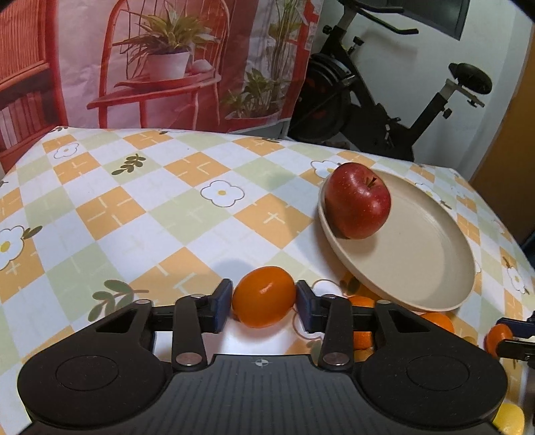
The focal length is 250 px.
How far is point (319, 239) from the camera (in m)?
0.226
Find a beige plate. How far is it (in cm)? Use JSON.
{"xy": [418, 264], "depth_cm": 21.9}
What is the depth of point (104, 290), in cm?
15.1
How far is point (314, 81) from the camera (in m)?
1.106
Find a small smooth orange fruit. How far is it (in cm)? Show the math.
Pixel: (263, 301)
Opposite edges: (239, 321), (288, 272)
Apparent size = √((288 - 239)² + (321 - 272)²) = 69 px
True size ≈ 4.0 cm
Depth = focal length · true size / apparent size = 250 · 4.0 / 69 = 14.5 cm
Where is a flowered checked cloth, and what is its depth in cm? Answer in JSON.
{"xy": [134, 214], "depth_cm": 20.7}
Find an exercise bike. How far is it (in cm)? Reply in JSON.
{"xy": [382, 112], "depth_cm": 89.4}
